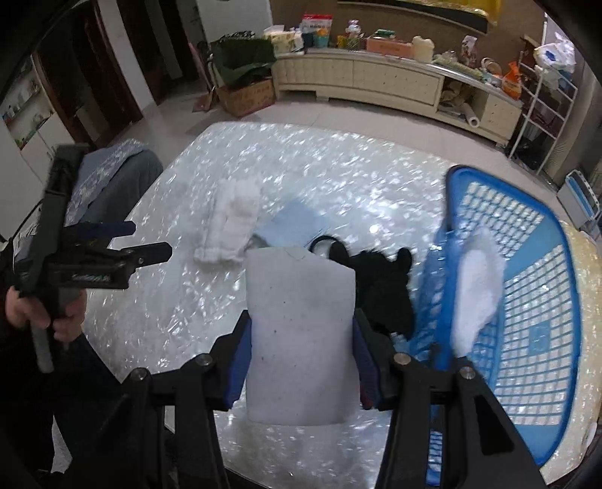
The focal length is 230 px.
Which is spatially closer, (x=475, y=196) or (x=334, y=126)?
(x=475, y=196)

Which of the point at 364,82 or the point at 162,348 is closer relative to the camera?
the point at 162,348

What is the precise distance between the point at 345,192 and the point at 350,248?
9.8 centimetres

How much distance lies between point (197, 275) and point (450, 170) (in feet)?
1.035

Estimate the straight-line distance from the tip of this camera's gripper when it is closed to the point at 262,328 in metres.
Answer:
0.028

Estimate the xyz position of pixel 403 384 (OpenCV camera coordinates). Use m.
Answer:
(0.033, 0.042, 0.062)

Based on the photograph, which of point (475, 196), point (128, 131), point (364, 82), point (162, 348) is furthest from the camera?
point (128, 131)

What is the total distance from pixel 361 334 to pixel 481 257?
0.181 m

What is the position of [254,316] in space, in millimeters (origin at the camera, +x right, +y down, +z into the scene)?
(-25, 31, 113)

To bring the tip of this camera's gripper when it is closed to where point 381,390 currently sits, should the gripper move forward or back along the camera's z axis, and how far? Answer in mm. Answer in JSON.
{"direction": "back", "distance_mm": 64}

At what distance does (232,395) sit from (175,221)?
349 mm

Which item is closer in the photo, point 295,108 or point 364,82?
point 364,82

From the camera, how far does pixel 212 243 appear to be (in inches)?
11.39

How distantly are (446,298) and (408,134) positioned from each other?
1333 mm

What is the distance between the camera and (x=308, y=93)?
4.739ft

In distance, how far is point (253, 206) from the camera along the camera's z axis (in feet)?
1.044

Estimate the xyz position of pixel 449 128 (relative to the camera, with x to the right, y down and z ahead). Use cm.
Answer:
(97.6, -85.3, 112.8)

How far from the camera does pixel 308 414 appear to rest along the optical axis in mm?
99

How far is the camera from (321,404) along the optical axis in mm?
100

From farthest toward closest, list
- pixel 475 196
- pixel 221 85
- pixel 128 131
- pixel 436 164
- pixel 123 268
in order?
1. pixel 128 131
2. pixel 221 85
3. pixel 436 164
4. pixel 475 196
5. pixel 123 268

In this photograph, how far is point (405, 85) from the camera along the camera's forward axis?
1031 mm

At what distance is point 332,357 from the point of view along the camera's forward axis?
4.21 inches

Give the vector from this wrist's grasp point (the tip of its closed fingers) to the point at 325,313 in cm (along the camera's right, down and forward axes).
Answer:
(1.0, -0.8, -1.6)

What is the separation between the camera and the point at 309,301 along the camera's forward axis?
0.115 meters

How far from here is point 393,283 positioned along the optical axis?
0.671 ft

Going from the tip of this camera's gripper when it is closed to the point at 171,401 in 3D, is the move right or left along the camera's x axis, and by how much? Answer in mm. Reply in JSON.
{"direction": "left", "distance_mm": 47}

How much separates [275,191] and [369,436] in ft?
1.147
